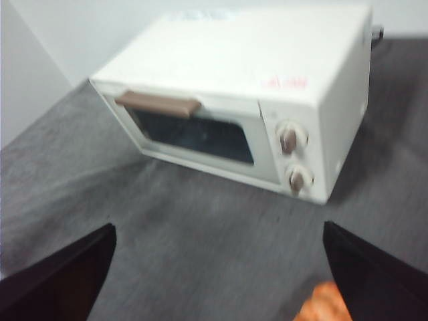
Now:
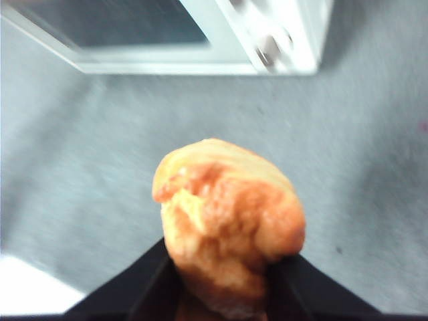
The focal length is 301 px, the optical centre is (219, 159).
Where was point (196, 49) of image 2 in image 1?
[242, 165]
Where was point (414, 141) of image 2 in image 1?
hidden
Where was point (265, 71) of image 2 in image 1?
[288, 192]
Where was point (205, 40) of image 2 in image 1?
[251, 162]
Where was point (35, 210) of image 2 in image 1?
hidden
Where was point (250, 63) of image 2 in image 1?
[279, 184]
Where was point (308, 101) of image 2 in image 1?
[316, 224]
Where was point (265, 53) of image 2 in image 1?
[293, 182]
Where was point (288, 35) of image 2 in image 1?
[312, 176]
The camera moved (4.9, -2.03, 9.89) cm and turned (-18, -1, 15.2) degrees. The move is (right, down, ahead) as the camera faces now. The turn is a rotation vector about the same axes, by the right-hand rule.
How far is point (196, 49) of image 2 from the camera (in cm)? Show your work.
Match in image 1: (242, 165)
Lens distortion: small
Without the rotation = (242, 165) rotated by (18, 1, -15.2) degrees = (236, 61)
Disparity in x = 236 − 196 = 40 px
Pixels from centre = 236 − 219 = 17 px
Depth = (focal length × move right − pixels from centre × move ahead) ÷ disparity = (301 × 4.9 − 17 × 9.89) ÷ 40 = (1474.9 − 168.13) ÷ 40 = 1306.77 ÷ 40 = 32.7 cm
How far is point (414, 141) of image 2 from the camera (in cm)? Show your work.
Match in image 1: hidden, so can't triangulate
Depth ≈ 26.8 cm
